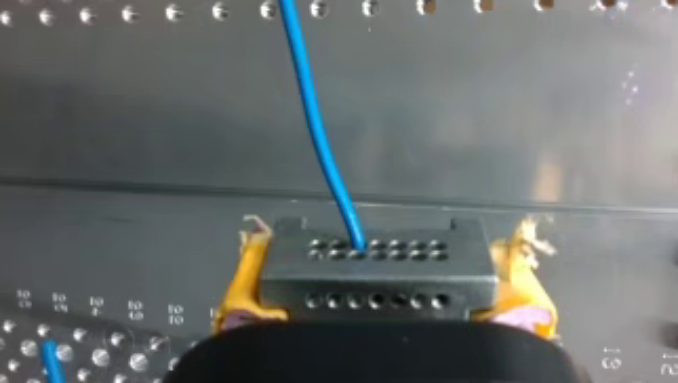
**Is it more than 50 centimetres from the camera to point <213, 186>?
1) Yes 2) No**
2)

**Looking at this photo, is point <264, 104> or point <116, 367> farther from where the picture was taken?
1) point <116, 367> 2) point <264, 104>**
1)

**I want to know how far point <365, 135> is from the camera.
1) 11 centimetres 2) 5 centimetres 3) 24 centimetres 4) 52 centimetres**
3)

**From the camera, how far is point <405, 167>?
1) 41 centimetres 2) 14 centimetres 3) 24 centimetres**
3)

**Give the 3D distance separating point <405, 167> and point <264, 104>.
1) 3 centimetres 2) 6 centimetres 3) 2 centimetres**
2)

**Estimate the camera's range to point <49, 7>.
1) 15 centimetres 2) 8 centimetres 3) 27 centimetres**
3)

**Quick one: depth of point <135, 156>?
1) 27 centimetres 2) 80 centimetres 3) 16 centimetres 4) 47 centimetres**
1)

